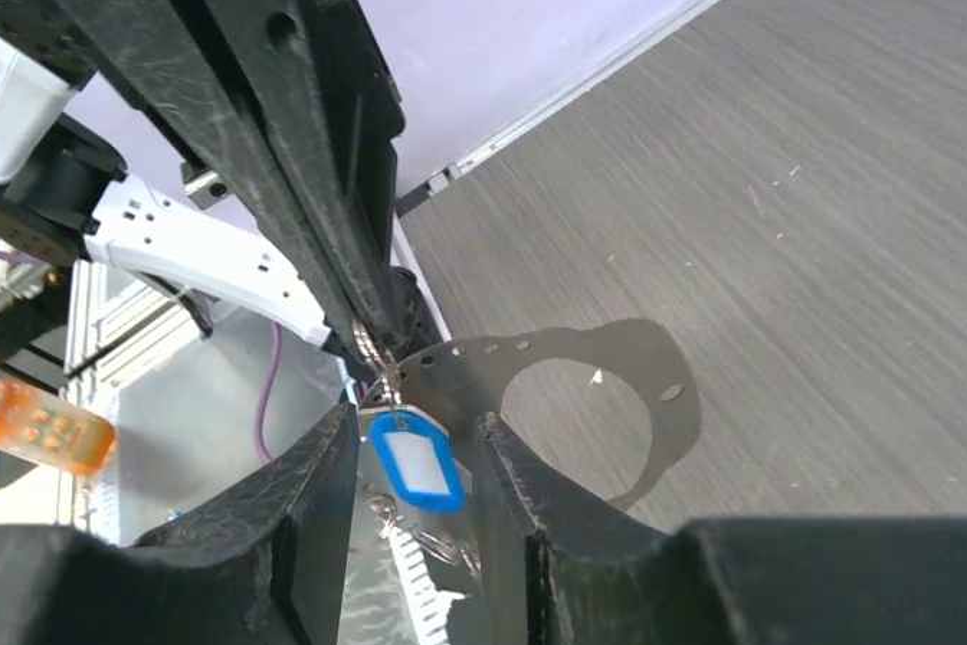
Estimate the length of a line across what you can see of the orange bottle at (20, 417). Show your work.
Real size: about 7.8 cm
Opposite edges: (6, 453), (33, 387)
Size in pixels = sqrt((33 - 6)^2 + (453 - 387)^2) = 71 px
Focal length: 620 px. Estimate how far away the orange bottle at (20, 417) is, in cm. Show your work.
Depth = focal length * real size / size in pixels = 620 * 7.8 / 71 = 68.1 cm
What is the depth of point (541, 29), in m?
0.716
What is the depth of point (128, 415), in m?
0.827
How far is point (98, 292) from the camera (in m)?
1.025
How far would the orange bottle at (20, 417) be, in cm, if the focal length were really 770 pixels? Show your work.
Depth = focal length * real size / size in pixels = 770 * 7.8 / 71 = 84.6 cm
